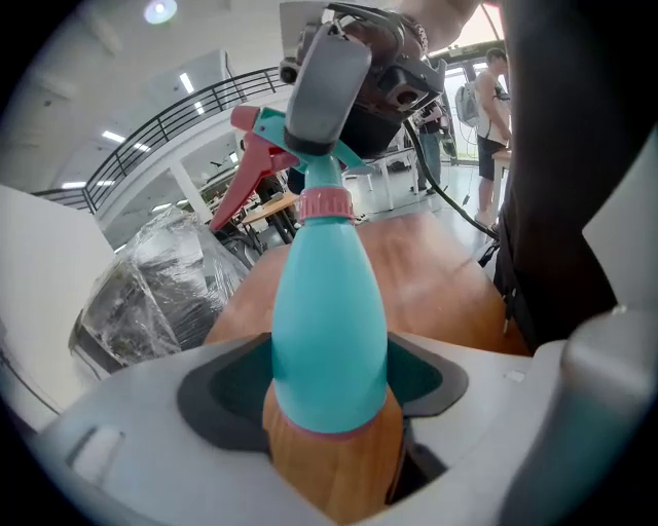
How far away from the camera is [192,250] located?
16.80 inches

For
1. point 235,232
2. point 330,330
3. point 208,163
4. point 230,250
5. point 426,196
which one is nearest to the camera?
point 330,330

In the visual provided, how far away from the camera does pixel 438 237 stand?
0.302 meters

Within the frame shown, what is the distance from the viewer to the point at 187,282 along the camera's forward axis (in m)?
0.382

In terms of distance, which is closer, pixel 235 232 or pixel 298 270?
pixel 298 270

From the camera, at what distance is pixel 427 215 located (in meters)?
0.381

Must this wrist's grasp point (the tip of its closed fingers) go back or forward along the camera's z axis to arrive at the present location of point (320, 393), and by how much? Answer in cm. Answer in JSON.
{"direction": "back", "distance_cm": 5.2}

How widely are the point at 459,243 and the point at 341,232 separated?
1.078 ft

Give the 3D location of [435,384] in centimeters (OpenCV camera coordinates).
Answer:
(3.7, 4.4, 3.8)

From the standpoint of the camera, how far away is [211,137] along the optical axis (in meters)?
2.162

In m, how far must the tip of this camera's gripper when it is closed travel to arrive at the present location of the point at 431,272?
0.222

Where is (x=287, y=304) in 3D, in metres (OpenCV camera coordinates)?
(-0.019, 0.022, 0.070)

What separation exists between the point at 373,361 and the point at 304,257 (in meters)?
0.058

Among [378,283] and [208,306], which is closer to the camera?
[378,283]

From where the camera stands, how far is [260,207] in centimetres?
160.2

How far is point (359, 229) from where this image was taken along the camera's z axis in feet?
1.475

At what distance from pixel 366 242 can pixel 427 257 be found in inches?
5.93

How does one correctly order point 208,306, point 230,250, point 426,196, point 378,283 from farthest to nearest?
point 426,196, point 230,250, point 208,306, point 378,283

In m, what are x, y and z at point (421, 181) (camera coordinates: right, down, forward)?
(1.493, -1.244, 2.140)

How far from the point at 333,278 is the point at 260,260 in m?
0.523

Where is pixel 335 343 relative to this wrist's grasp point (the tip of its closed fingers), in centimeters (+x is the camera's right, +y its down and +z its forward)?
(-0.5, -1.8, -5.0)

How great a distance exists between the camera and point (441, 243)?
0.935 feet

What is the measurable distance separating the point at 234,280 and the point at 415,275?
68.9cm

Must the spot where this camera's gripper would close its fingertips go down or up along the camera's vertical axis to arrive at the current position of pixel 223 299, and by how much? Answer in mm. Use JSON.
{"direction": "down", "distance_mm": 98}

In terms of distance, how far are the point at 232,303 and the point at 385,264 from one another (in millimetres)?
397

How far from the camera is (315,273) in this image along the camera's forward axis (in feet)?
0.218

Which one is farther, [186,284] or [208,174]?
[208,174]
